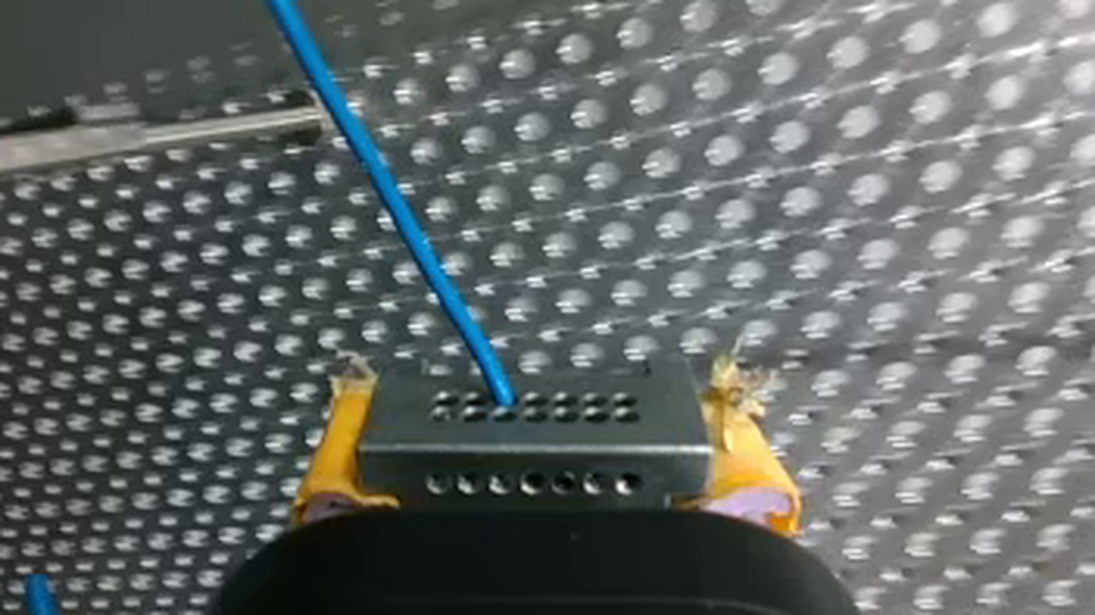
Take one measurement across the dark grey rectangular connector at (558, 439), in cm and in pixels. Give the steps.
True size ≈ 4.2 cm
Endpoints: (359, 448), (702, 433)
Size in pixels = √((702 - 359)² + (448 - 433)²) = 343 px
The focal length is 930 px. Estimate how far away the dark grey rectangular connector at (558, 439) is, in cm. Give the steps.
Depth = focal length × true size / size in pixels = 930 × 4.2 / 343 = 11.4 cm
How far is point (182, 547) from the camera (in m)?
0.42
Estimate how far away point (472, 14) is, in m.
0.30
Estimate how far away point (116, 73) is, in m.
0.35
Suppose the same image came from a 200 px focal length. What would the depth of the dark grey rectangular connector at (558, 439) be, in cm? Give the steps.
Depth = focal length × true size / size in pixels = 200 × 4.2 / 343 = 2.4 cm
